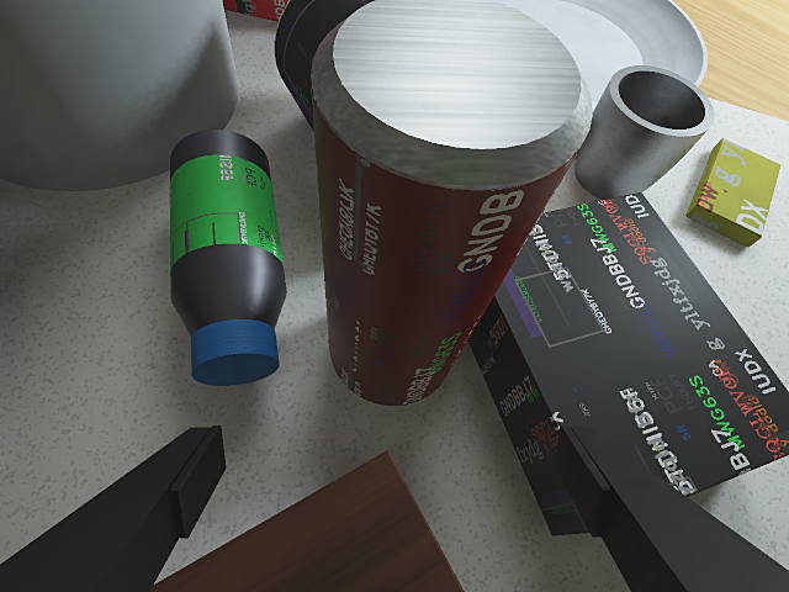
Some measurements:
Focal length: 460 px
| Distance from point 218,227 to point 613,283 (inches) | 6.0 in |
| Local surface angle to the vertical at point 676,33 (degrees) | 57° |
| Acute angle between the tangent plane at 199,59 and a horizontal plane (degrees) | 88° |
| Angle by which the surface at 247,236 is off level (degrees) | 29° |
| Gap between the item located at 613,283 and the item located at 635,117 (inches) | 1.0 in |
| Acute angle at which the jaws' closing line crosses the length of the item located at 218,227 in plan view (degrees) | 77° |
